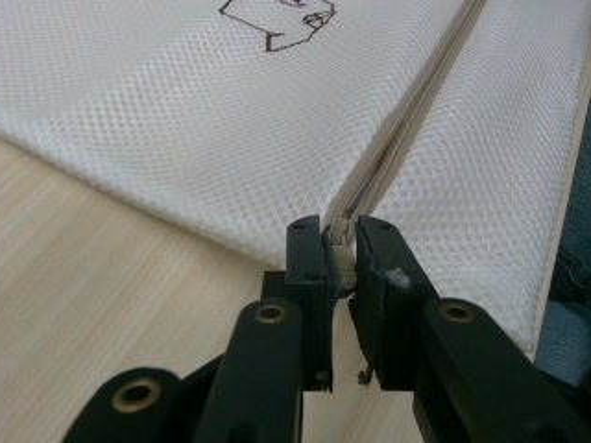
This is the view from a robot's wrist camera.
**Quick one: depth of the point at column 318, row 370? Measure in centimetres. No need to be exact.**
8

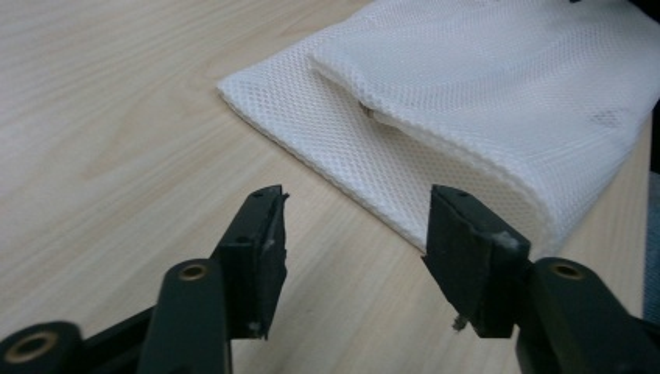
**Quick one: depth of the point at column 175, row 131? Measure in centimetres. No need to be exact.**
17

